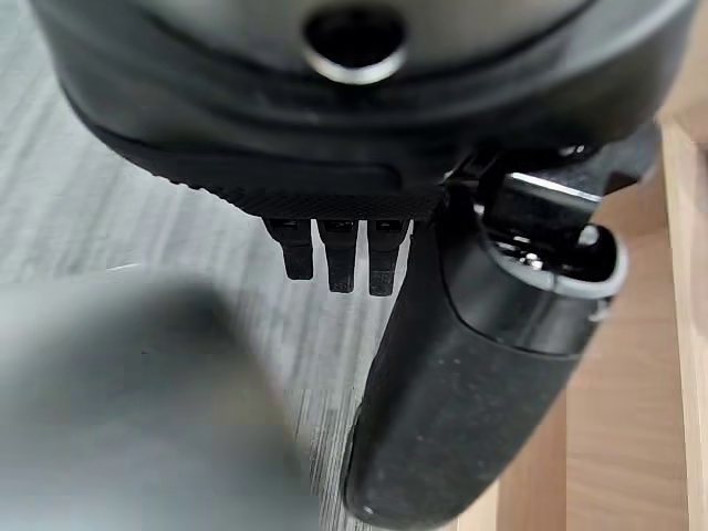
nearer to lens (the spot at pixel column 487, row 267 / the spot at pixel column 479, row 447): the spot at pixel column 487, row 267
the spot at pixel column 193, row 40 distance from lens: 0.043 m
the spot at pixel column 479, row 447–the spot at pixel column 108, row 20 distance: 0.107 m
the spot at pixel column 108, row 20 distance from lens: 0.040 m
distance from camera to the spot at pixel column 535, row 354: 0.066 m
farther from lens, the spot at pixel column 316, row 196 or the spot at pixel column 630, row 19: the spot at pixel column 316, row 196
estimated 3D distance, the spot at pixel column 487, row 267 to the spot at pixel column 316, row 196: 0.040 m
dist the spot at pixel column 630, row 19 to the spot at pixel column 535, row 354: 0.053 m
